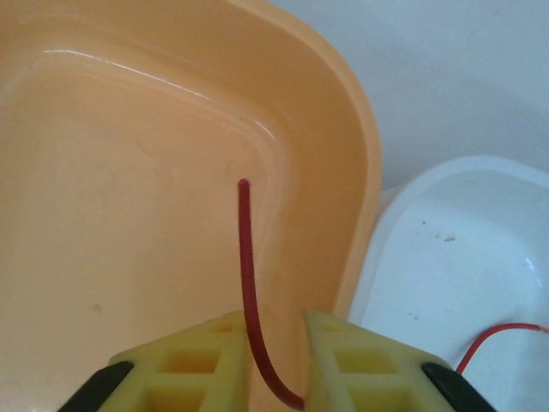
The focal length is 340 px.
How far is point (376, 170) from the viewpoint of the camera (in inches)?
4.26

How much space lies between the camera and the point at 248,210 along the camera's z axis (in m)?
0.16

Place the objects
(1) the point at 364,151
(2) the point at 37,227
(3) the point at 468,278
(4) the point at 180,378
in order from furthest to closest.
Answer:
(3) the point at 468,278, (2) the point at 37,227, (1) the point at 364,151, (4) the point at 180,378

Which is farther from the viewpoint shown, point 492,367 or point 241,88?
point 492,367

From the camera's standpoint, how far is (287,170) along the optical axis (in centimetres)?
15.9

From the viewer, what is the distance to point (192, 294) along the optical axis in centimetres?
15.5

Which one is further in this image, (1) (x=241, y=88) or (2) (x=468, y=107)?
(2) (x=468, y=107)

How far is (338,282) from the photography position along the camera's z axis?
4.29 inches

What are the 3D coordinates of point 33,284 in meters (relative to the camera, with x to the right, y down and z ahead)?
(-0.101, 0.033, 0.141)

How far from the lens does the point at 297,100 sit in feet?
0.43

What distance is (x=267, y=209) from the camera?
0.528 feet

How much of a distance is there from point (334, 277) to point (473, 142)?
13.8cm

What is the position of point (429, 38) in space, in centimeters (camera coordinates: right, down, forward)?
(8.7, -9.3, 18.5)

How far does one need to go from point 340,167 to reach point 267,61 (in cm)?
4.6

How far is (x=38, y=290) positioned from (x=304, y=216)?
0.383ft

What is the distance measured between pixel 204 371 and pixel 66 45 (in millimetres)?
138

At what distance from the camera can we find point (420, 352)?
6.8 cm
